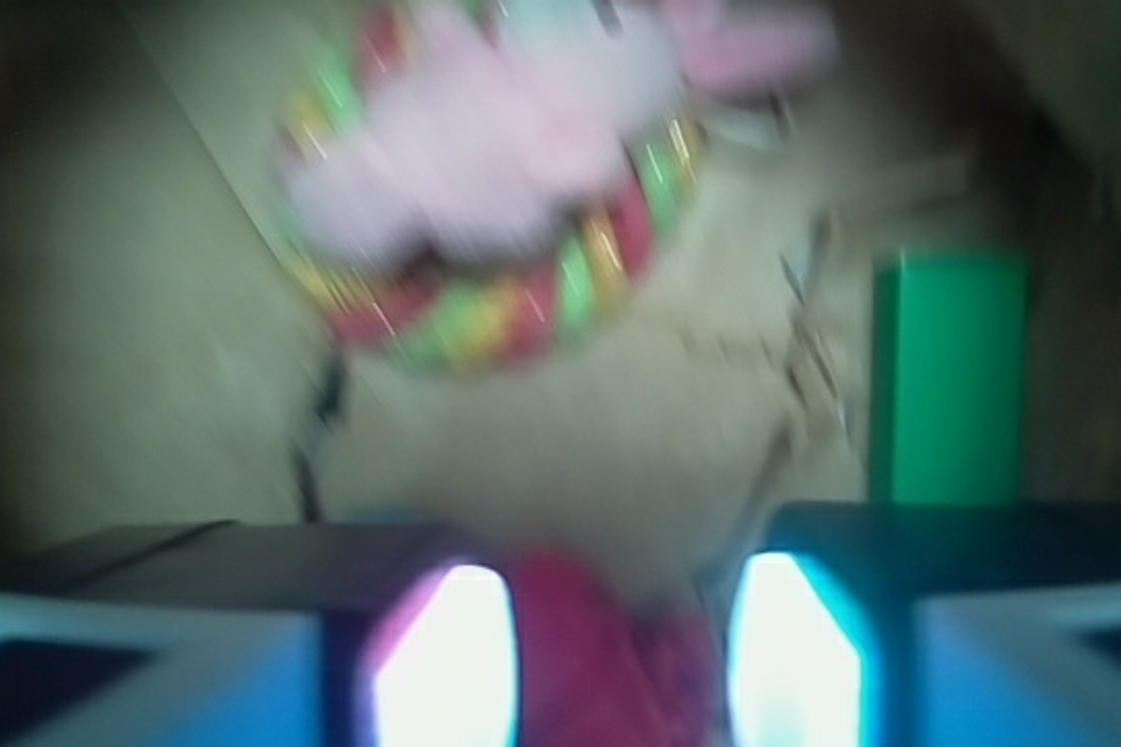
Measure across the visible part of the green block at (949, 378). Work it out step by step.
True size: about 3.3 cm
Opposite edges: (871, 377), (1022, 380)
Apparent size = sqrt((1022 - 871)^2 + (380 - 377)^2) = 151 px
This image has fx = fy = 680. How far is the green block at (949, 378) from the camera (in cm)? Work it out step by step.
Depth = focal length * true size / apparent size = 680 * 3.3 / 151 = 14.9 cm
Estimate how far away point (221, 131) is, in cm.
15.3
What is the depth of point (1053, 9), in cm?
10.2
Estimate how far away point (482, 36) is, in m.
0.127
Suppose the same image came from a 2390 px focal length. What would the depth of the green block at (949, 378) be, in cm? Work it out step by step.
Depth = focal length * true size / apparent size = 2390 * 3.3 / 151 = 52.2 cm
